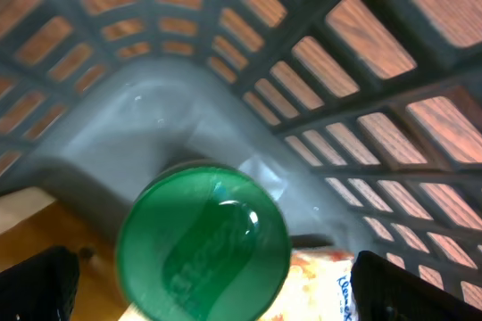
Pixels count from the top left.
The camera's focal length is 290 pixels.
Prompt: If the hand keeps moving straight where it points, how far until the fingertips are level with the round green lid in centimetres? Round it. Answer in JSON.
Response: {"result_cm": 1}

